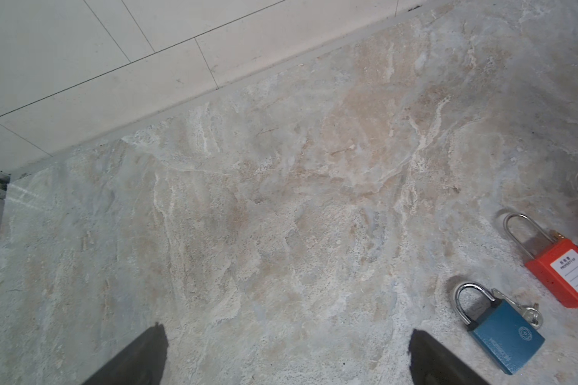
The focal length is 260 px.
### how far the red padlock located at [562, 267] from gripper fingers
Measure in cm. Digits only.
29

